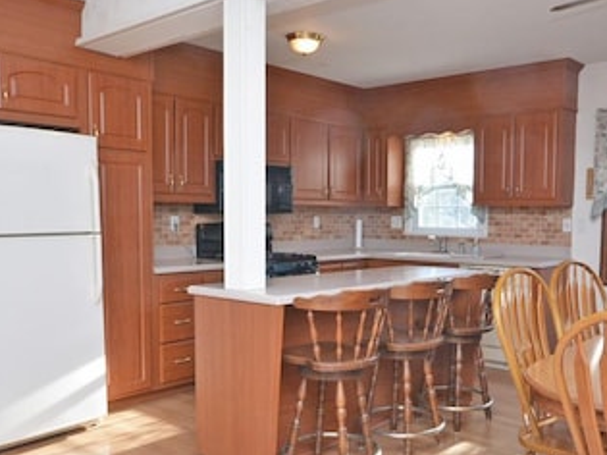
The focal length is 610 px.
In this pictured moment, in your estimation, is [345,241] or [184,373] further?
[345,241]

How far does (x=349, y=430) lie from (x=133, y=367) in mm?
1531

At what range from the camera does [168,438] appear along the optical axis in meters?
3.42

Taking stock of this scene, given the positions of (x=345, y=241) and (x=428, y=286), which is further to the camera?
(x=345, y=241)

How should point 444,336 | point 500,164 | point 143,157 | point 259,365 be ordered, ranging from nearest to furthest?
point 259,365, point 444,336, point 143,157, point 500,164

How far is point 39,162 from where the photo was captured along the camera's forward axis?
3.35 meters

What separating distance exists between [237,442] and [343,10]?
2.46 meters

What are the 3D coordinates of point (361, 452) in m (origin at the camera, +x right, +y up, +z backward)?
(0.30, -1.16, -3.10)

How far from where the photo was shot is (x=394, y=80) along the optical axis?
5.63 meters

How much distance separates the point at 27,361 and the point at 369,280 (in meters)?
1.81

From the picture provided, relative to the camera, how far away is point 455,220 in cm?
564

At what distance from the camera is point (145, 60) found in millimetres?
4090

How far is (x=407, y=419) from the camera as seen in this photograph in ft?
10.0

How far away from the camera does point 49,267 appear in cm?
338

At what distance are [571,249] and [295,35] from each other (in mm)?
2772

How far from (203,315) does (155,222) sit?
1970mm

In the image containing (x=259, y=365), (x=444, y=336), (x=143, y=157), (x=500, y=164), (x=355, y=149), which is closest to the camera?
(x=259, y=365)

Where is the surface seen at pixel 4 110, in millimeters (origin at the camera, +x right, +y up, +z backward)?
(-1577, 614, -3495)

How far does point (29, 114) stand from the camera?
3.58 metres

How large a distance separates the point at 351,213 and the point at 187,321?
101 inches

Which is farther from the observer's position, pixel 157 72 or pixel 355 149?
pixel 355 149

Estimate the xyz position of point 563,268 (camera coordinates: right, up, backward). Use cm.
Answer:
(118, -19, -268)

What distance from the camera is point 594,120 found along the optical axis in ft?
15.5
